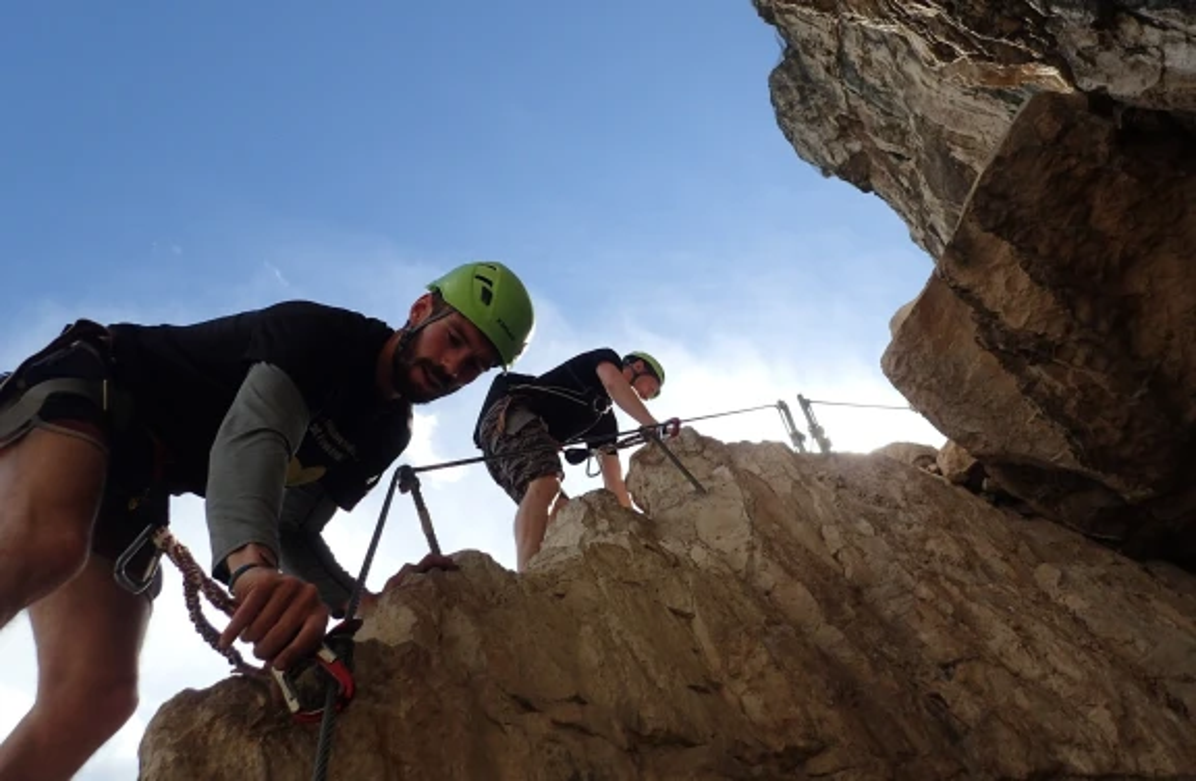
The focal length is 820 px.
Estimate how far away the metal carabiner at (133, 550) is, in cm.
276.4
